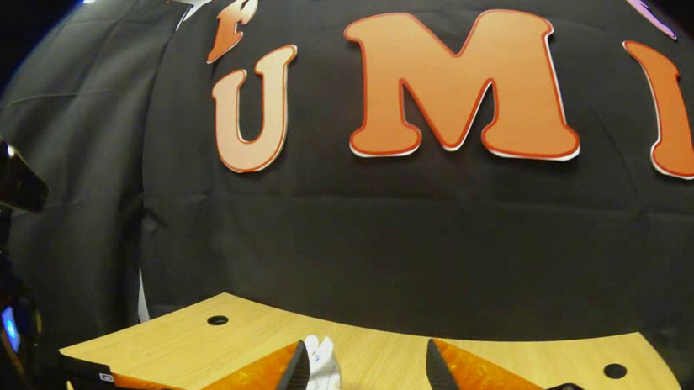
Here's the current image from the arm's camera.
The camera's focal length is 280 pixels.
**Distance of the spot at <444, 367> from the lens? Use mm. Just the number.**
94

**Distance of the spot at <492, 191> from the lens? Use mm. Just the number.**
344

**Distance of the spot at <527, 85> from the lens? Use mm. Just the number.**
289

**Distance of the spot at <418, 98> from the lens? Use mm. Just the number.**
372

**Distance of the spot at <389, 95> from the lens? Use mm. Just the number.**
393

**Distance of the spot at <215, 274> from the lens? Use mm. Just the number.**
637

